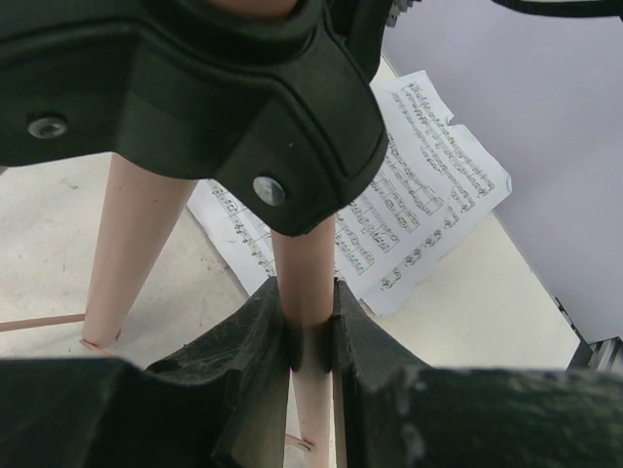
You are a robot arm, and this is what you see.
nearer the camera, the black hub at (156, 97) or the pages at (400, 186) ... black hub
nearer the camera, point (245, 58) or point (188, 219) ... point (245, 58)
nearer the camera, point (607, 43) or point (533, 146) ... point (607, 43)
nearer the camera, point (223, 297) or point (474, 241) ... point (223, 297)
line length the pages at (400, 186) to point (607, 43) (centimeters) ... 26
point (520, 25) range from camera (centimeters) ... 48
